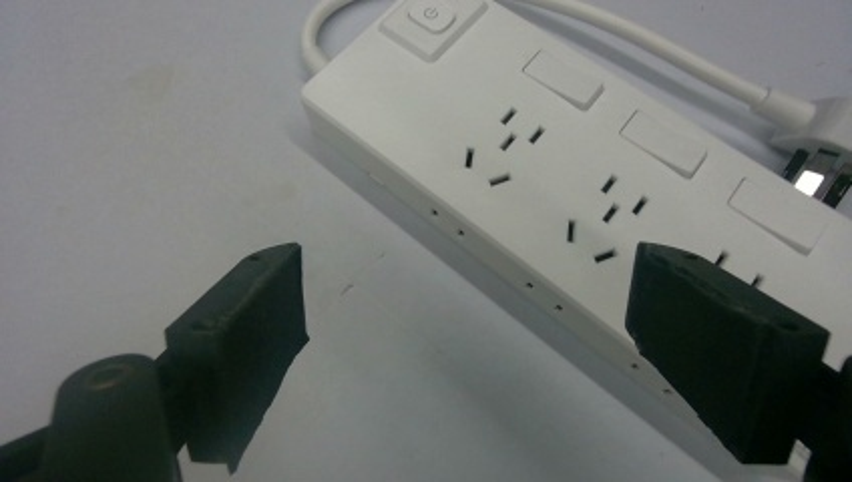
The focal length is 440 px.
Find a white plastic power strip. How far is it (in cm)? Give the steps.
Position in the image: (551, 167)
Edge pixels: (523, 291), (664, 108)
Span in pixels = sqrt((664 - 523)^2 + (291 - 108)^2) = 231 px
True span ≈ 8.7 cm
Distance = focal length * true span / span in pixels = 440 * 8.7 / 231 = 16.6 cm
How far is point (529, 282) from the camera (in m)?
0.153
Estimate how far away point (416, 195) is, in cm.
16.2
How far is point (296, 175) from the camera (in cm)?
18.4
